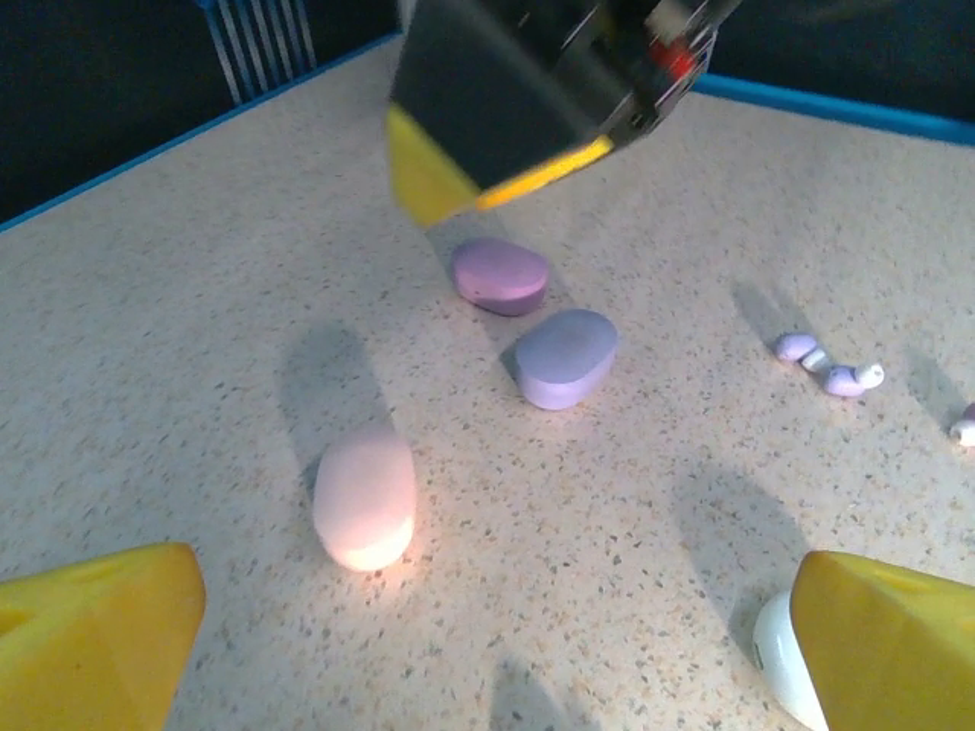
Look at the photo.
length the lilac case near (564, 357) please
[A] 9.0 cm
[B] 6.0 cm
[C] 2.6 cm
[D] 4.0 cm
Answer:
[B] 6.0 cm
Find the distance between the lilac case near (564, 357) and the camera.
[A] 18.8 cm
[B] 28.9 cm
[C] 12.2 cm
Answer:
[B] 28.9 cm
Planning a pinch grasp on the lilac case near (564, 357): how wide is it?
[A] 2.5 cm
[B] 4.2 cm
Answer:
[B] 4.2 cm
